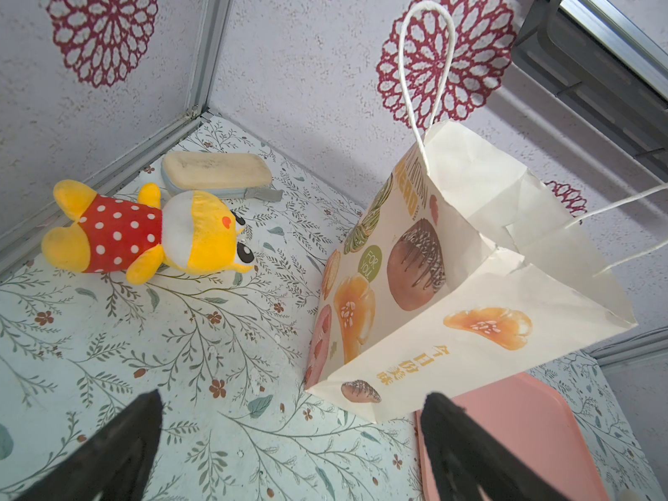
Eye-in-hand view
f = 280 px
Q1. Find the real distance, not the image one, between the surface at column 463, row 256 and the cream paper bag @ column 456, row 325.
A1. Roughly 0.064 m.

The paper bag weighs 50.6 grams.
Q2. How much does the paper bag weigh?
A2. The paper bag weighs 50.6 grams.

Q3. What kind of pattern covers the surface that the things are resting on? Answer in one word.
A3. Floral

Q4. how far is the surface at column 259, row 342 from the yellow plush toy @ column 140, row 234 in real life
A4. Roughly 0.180 m.

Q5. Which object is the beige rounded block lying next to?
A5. The yellow plush toy

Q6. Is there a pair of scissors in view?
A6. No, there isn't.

